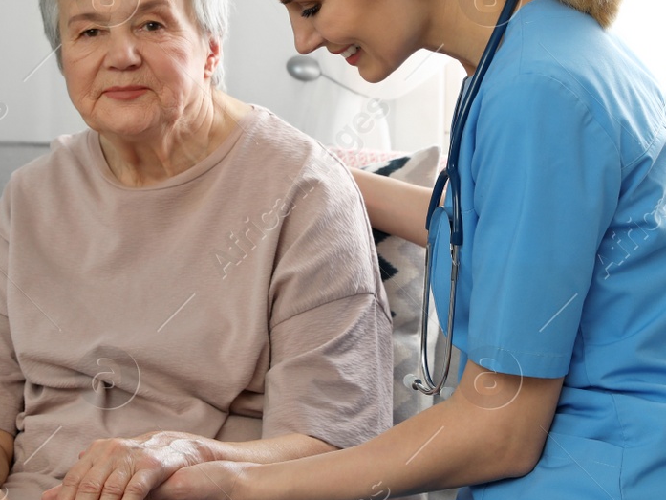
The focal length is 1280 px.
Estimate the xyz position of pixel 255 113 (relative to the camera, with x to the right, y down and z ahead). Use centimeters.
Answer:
(-11, -20, 182)

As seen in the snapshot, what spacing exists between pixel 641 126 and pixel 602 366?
0.76ft

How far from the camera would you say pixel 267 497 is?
131 centimetres

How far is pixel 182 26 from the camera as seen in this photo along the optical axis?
174cm

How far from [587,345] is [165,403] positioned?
0.65m

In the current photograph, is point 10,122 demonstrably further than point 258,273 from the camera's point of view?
Yes

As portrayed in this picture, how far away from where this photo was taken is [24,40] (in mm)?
3046

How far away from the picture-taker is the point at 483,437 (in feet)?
3.98

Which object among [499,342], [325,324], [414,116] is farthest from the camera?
[414,116]

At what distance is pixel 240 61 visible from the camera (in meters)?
2.81

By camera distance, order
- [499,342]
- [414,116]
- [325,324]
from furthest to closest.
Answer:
[414,116], [325,324], [499,342]

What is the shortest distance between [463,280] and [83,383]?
0.63m

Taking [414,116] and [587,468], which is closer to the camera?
[587,468]

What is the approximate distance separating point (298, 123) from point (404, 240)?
97cm

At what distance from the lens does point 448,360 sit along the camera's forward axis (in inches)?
52.9

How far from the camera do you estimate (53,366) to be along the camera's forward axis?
1731 millimetres

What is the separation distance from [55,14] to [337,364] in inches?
25.1

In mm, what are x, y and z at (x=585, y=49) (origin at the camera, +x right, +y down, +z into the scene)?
(238, -190, 1208)

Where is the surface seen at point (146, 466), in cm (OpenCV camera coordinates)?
(-20, 23, 135)

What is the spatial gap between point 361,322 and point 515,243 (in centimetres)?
50

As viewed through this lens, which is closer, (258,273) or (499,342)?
(499,342)

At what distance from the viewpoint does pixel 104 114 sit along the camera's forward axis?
5.64ft

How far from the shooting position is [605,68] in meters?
1.20
